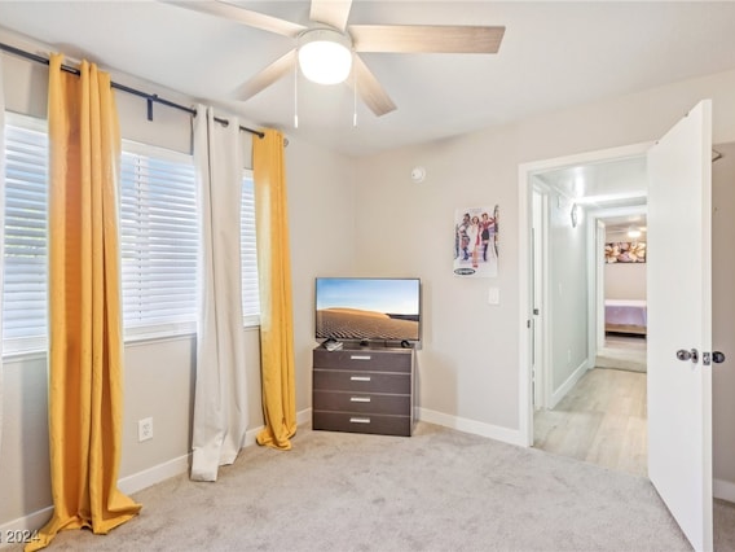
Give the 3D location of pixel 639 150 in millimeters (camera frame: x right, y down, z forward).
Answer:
(1689, -773, 2377)

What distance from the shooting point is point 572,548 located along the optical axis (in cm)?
176

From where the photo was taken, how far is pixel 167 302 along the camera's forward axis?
8.19 ft

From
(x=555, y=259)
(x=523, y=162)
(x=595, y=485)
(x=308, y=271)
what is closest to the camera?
(x=595, y=485)

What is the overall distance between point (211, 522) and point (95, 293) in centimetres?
130

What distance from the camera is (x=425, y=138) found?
10.7 ft

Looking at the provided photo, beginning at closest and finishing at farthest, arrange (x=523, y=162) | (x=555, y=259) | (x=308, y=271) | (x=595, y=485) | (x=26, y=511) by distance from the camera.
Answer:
1. (x=26, y=511)
2. (x=595, y=485)
3. (x=523, y=162)
4. (x=308, y=271)
5. (x=555, y=259)

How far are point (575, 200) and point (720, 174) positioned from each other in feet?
9.25

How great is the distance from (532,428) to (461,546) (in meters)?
1.37

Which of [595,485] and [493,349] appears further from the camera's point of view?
[493,349]

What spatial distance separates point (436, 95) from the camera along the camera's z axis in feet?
8.04

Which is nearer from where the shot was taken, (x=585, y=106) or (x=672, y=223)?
(x=672, y=223)

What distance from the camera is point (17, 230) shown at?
194 centimetres

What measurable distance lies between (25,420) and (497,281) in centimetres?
291

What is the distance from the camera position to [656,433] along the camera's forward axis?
85.6 inches

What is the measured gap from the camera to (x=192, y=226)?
2589 mm

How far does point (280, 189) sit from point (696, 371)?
2711 mm

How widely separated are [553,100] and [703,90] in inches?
31.1

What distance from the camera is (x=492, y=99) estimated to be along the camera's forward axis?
249 cm

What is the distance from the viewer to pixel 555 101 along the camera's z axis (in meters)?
2.52

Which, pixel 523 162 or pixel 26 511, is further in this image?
pixel 523 162

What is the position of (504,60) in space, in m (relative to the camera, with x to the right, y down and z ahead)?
(0.71, -1.12, 2.03)

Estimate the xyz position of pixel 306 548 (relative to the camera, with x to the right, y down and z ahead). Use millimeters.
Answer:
(-279, 1248, 1813)
